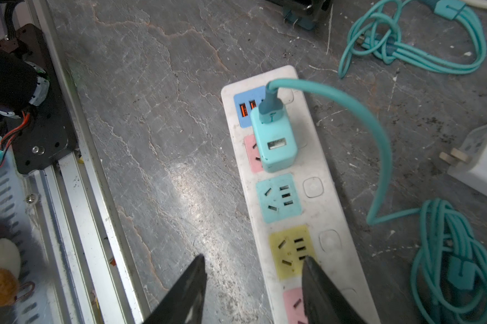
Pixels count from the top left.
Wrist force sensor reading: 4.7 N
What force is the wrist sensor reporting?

4.7 N

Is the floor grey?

Yes, it is grey.

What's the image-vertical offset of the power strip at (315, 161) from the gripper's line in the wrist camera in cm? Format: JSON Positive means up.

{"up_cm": 1}

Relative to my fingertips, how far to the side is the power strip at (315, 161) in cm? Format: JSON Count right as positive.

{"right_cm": 6}

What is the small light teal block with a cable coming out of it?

A USB charger

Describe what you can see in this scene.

A long white strip with colored outlet sections lies on a cracked grey floor, with a teal charger plugged into it. Coiled teal cables lie to the right, and a metal frame with black parts and wires runs along the left. Two dark gripper fingers reach in from the bottom.

